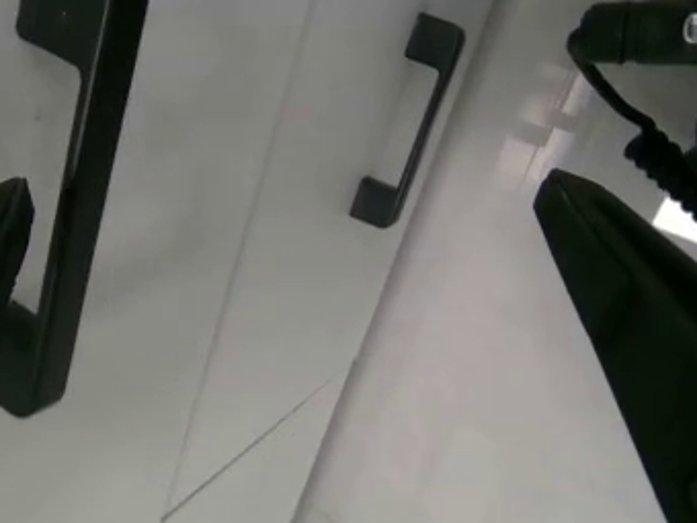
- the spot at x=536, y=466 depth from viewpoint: 52.1 cm
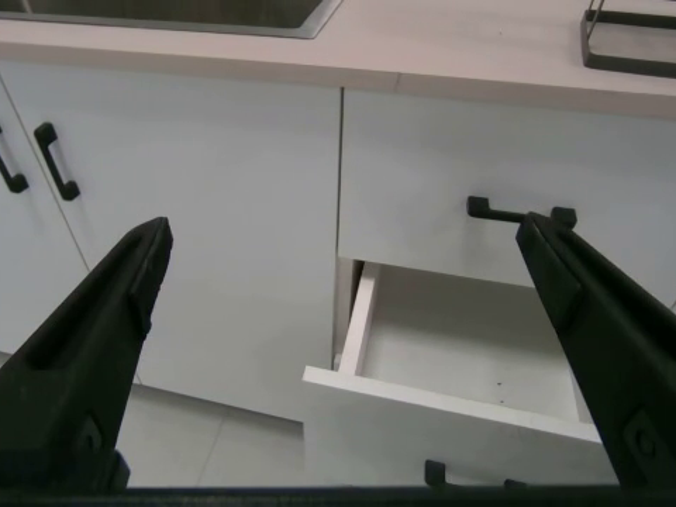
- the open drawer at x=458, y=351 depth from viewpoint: 66.5 cm
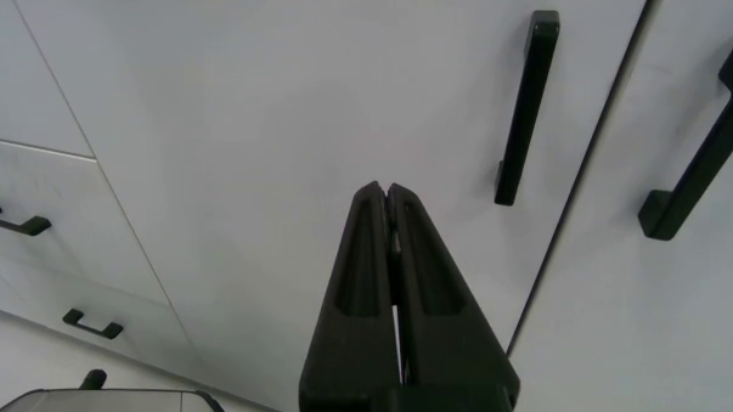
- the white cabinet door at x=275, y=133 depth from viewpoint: 25.6 cm
